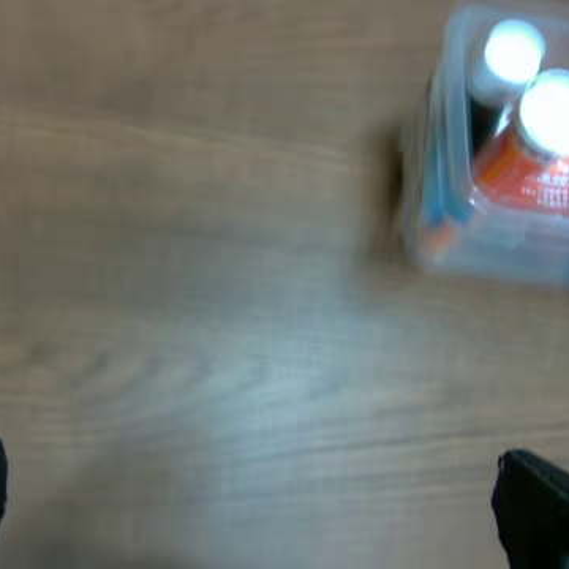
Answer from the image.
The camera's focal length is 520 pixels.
**Side offset from my fingertips to the white cap at [560, 101]? I need it in inches. Just the number. Use signs: + is right.**
+5.3

**By how much should the gripper move forward to bring its tips level with the white cap at [560, 101]? I need it in inches. Just the number.**
6.4

**As the gripper's camera sees it, which way, up or down, to aim at the white cap at [560, 101]?**
up

